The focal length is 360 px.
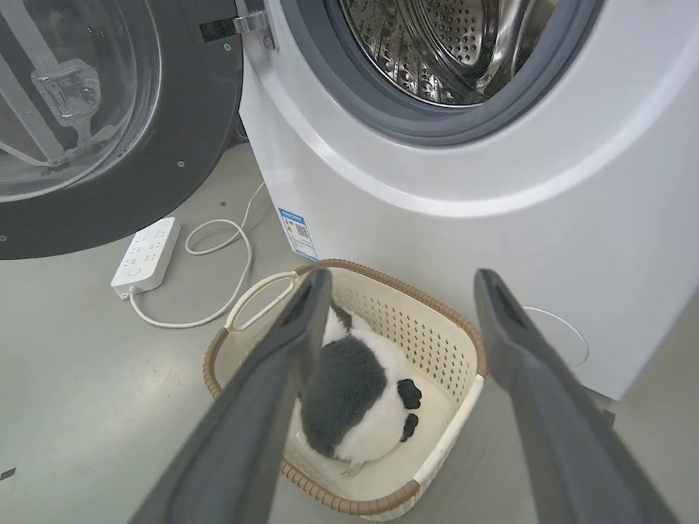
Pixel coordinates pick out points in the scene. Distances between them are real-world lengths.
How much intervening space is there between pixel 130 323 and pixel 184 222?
0.337 meters

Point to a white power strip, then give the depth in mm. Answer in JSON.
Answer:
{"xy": [145, 255], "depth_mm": 853}

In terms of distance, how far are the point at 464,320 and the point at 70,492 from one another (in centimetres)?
57.4

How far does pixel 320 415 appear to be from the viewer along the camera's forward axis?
0.408 metres

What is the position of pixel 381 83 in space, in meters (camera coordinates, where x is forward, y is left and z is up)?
(0.444, -0.040, 0.225)

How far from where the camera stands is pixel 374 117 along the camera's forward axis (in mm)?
422

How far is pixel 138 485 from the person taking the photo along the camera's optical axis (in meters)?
0.499

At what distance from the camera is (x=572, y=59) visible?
25.4 centimetres

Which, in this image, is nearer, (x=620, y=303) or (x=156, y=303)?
(x=620, y=303)

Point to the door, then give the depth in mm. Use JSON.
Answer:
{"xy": [170, 161], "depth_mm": 477}

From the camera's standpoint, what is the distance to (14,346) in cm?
75.2

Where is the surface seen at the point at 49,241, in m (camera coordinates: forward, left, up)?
(0.461, 0.358, 0.024)

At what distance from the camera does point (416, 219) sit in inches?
17.51

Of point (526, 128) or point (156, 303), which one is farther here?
point (156, 303)

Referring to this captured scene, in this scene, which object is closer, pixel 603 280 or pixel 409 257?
pixel 603 280

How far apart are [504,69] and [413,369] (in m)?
0.554

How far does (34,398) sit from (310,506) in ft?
1.741

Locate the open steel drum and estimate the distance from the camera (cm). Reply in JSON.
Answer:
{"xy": [439, 44], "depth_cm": 66.3}

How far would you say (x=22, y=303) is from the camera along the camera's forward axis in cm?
85.8

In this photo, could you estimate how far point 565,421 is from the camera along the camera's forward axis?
0.060 metres
